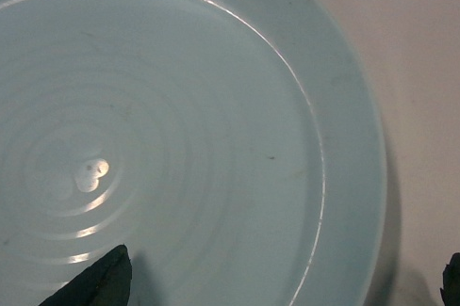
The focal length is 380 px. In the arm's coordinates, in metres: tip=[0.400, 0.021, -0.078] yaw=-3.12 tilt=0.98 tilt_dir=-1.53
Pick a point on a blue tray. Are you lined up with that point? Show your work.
Blue tray: at (163, 157)
Spot straight below the gripper: (284, 262)
Gap right in the picture ≈ -0.037 m
Gap up in the picture ≈ 0.033 m
Picture right, in the arm's axes = (cos(yaw), sin(yaw)) = (cos(-3.12), sin(-3.12)) = (-1.000, -0.022)
Picture up, in the arm's axes = (-sin(yaw), cos(yaw)) = (0.022, -1.000)
Move = gap right · picture right + gap up · picture up = -0.037 · (-1.000, -0.022) + 0.033 · (0.022, -1.000) = (0.038, -0.032) m
Target = tip + move = (0.400, 0.021) + (0.038, -0.032) = (0.438, -0.011) m
Length of the move = √(0.038² + (-0.032)²) = 0.050 m
Lined up (within 0.02 m)? 0.050 ≥ 0.02, so no
